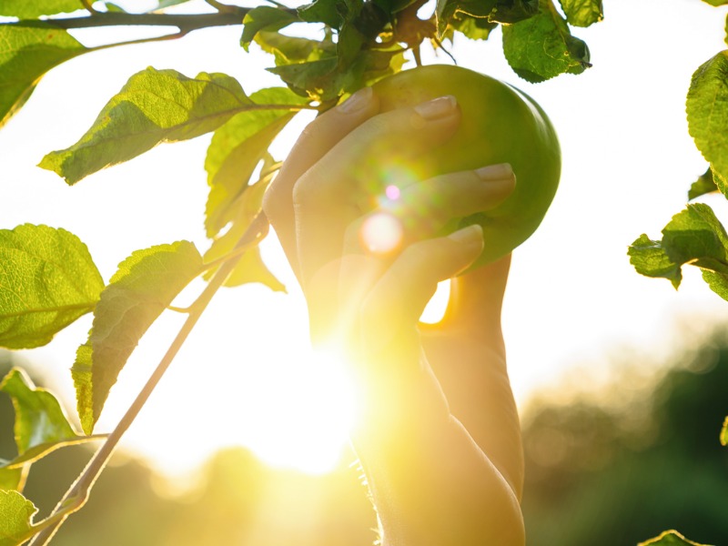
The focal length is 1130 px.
- How far is the green apple at (488, 145) from me, looking through this camera?
Options: 4.5 inches | 8.7 inches | 17.0 inches | 33.1 inches
- 17.0 inches
- How far is the green leaf at (149, 118) from me, looking through this camera?
Options: 5.3 inches | 16.4 inches | 11.2 inches | 7.7 inches
- 16.4 inches
- How far is the point at (723, 131) from me, looking through this camera?
Options: 6.6 inches | 13.4 inches
- 13.4 inches
- How far is the point at (367, 355) from me, looking through this camera?
Options: 10.7 inches | 16.0 inches
- 16.0 inches
- How far is the point at (704, 107) from me, looking through this camera?
Options: 34.0 inches | 13.5 inches | 21.4 inches
- 13.5 inches
